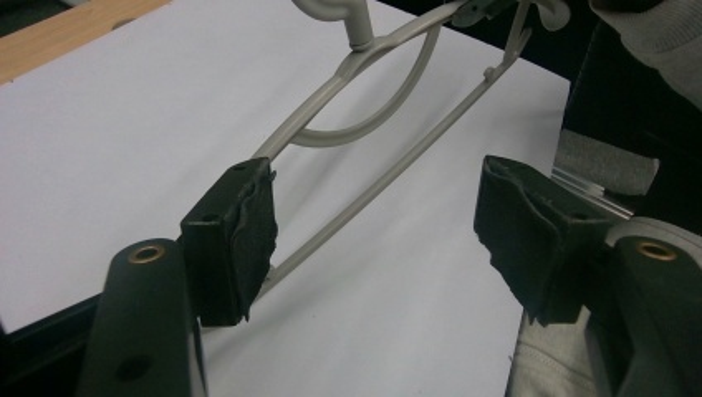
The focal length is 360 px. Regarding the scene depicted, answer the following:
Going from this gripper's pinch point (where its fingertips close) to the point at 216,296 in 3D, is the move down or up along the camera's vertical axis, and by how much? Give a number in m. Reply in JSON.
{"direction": "down", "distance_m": 0.019}

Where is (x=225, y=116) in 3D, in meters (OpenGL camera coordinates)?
(-0.124, 0.081, -0.354)

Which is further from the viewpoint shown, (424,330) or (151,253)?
(424,330)

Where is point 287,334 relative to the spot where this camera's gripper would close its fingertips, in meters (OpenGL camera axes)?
(-0.054, -0.092, -0.136)

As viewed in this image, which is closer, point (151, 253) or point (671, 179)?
point (151, 253)

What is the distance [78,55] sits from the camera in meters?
0.371

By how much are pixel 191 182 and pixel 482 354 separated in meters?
0.268

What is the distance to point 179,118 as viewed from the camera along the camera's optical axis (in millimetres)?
344

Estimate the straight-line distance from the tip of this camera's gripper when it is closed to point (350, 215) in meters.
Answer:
0.199

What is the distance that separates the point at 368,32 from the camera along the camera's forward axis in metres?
0.179

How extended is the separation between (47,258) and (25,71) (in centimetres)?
24.9

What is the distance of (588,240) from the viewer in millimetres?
72

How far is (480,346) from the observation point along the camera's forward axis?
262mm

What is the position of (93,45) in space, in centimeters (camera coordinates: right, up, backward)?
(-27.7, 16.5, -38.3)

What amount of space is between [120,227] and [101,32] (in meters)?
0.299

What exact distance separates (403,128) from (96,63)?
1.067 ft

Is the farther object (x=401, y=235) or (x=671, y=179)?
(x=671, y=179)

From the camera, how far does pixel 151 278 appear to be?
6.5 cm

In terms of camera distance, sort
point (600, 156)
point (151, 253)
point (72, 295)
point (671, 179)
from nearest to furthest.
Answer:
point (151, 253), point (72, 295), point (671, 179), point (600, 156)

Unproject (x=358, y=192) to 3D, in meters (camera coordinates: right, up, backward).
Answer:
(0.007, 0.005, -0.326)

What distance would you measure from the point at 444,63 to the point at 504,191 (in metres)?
0.417

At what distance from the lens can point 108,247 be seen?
10.32 inches

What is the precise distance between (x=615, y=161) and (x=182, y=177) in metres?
1.661

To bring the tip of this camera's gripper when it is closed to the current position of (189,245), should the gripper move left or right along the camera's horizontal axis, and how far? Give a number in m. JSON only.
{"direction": "left", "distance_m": 0.043}

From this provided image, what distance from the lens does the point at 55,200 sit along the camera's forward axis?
276 mm

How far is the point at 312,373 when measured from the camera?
23.6 centimetres

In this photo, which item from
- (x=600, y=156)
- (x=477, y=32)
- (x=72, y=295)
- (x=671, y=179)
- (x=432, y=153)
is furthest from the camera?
(x=600, y=156)
